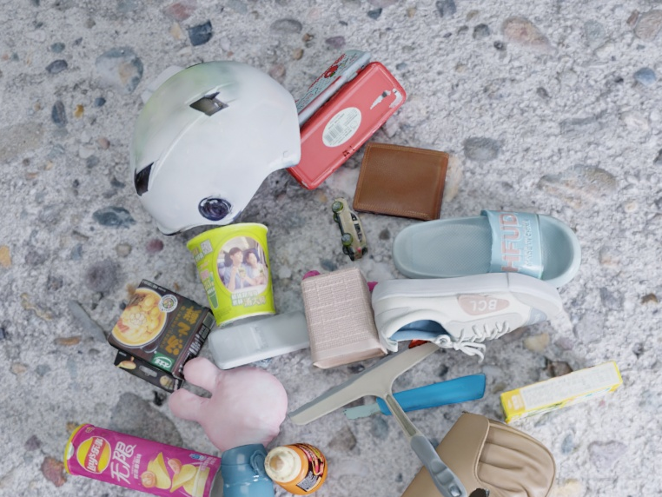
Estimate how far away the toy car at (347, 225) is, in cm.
109.6
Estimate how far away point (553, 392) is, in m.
0.954
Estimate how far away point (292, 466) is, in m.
0.943
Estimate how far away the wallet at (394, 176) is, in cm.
110.4
